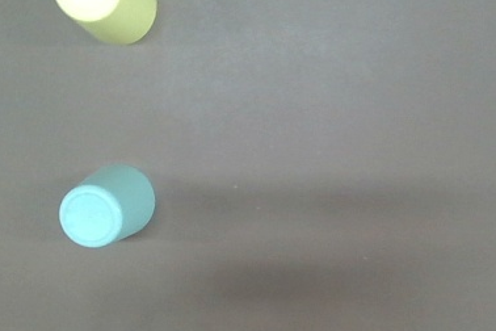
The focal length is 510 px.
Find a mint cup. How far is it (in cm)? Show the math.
Position in the image: (112, 205)
Edges: (90, 174), (122, 238)
Apparent size = √((122 − 90)² + (238 − 174)²) = 72 px
True size ≈ 6.5 cm
Depth = focal length × true size ÷ apparent size = 510 × 6.5 ÷ 72 = 46.0 cm
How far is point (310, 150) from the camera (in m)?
0.511
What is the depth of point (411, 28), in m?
0.487
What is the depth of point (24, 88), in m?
0.503
